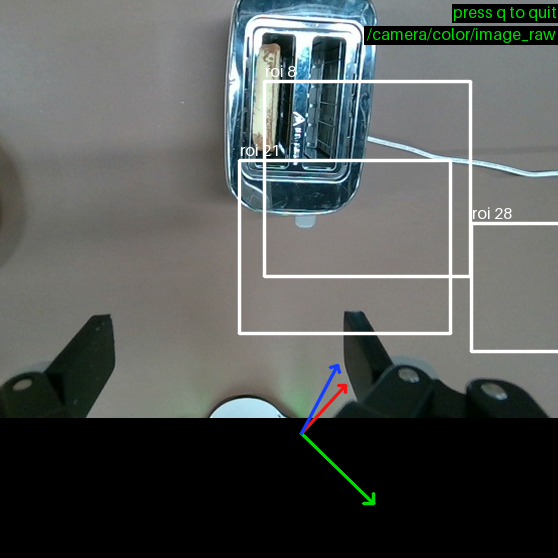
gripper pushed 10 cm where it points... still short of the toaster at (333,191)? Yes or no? yes
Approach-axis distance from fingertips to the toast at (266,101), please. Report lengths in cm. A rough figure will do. about 27 cm
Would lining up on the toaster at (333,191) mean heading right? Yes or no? yes
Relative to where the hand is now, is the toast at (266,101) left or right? right
